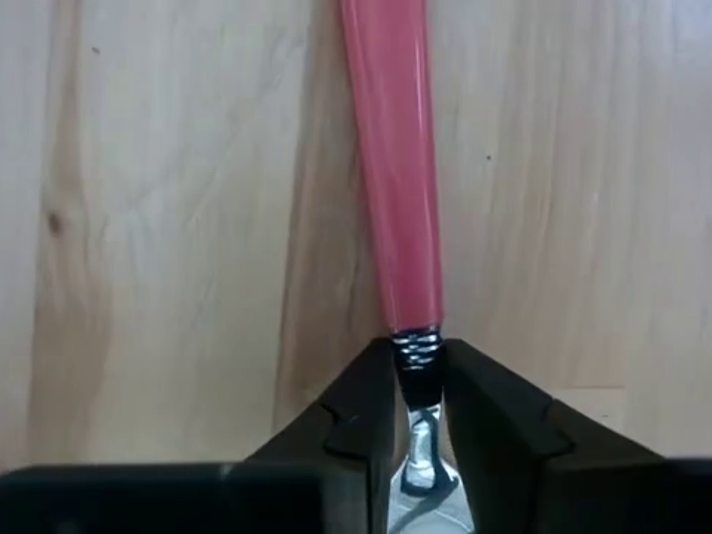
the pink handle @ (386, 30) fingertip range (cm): 6.7
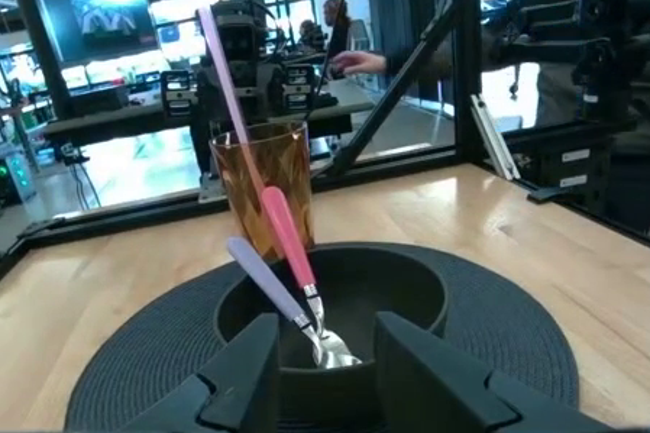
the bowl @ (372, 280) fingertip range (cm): 25.4
